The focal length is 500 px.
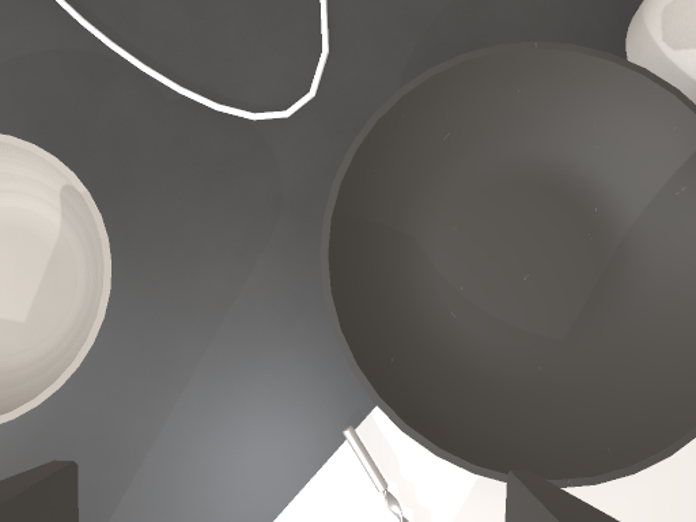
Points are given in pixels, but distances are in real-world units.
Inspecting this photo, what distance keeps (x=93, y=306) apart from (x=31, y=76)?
11.6 centimetres

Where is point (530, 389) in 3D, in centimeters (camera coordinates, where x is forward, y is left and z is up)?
(21.0, -7.7, -5.4)

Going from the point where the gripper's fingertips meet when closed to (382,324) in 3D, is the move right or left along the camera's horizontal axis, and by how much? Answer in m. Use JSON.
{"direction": "right", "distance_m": 0.026}

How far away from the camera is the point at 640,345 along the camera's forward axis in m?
0.21

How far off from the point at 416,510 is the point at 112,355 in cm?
14.9

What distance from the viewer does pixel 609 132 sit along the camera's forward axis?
0.699ft

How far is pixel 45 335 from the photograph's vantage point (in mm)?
217

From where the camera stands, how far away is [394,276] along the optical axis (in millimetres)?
215

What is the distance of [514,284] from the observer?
21.8 centimetres

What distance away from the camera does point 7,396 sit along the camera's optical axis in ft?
0.67

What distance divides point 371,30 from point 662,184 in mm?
146

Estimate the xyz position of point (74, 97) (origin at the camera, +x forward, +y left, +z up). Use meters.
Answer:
(0.233, 0.128, 0.077)

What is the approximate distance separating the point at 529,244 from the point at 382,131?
82 mm

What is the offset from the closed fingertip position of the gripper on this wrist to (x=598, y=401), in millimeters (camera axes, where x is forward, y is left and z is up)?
(99, -114, -8)

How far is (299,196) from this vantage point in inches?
8.94

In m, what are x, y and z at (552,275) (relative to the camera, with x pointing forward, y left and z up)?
(0.218, -0.090, -0.006)

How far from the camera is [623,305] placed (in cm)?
21.6

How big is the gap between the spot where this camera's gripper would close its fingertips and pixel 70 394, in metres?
0.16

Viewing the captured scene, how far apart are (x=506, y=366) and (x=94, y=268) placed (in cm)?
18.2

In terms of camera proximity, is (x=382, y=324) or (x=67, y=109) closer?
(x=382, y=324)

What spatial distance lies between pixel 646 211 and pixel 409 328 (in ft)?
0.37

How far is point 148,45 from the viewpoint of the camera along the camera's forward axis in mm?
235
